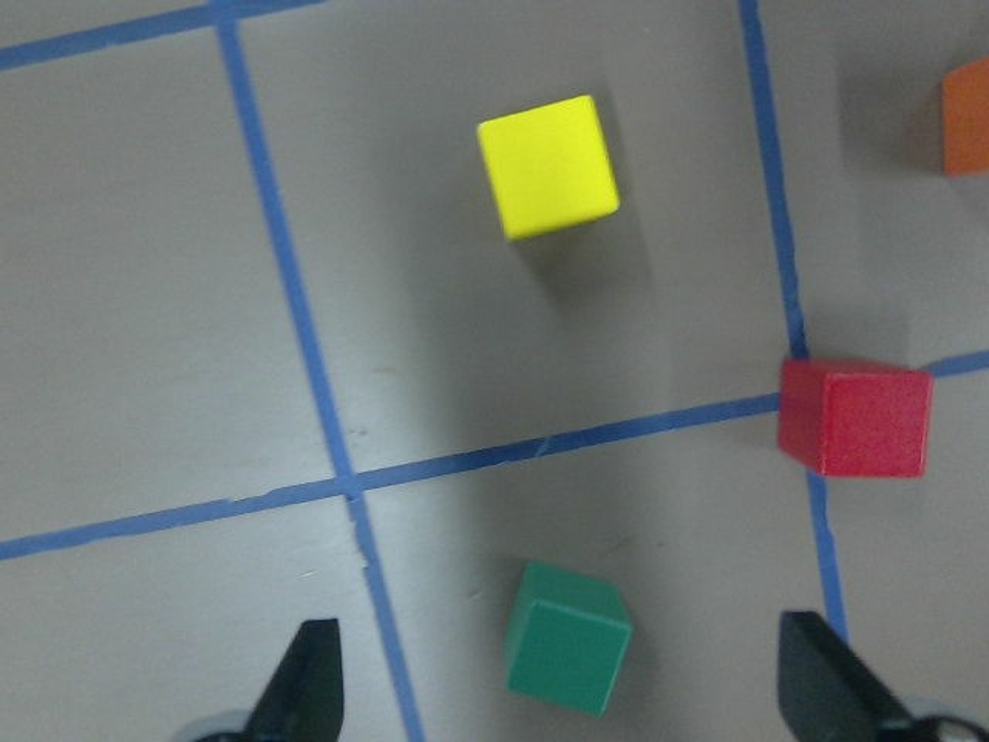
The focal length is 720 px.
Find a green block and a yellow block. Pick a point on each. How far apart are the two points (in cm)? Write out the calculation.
Green block: pixel (567, 626), depth: about 34.7 cm
Yellow block: pixel (544, 153), depth: about 31.3 cm
Difference across the image: about 21.7 cm
Depth difference = 34.7 - 31.3 = 3.4 cm
Total distance = sqrt(difference across the image^2 + depth difference^2) = sqrt(21.7^2 + 3.4^2) = 22.0 cm
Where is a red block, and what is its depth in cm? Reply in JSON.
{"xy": [853, 416], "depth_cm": 32.8}
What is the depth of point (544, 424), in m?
0.378
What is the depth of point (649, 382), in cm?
37.0
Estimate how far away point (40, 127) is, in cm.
34.7
